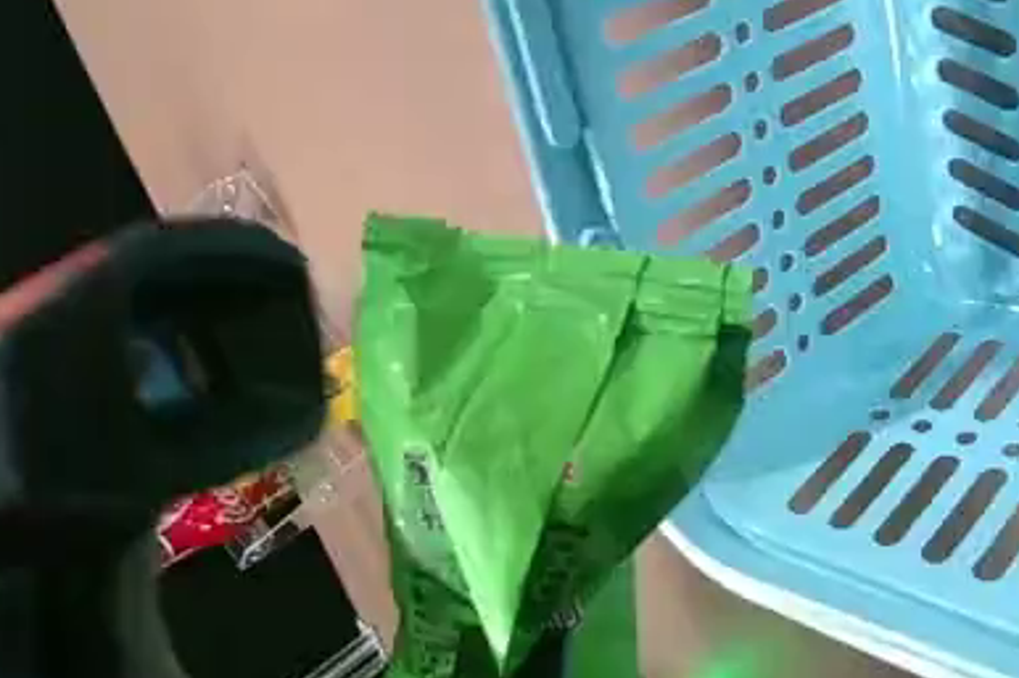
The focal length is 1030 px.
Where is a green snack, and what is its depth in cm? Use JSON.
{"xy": [547, 386], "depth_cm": 13.8}
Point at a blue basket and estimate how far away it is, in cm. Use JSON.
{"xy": [946, 3], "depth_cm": 40.6}
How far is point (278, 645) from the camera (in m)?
1.447
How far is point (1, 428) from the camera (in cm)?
16.4
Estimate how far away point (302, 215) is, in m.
0.963
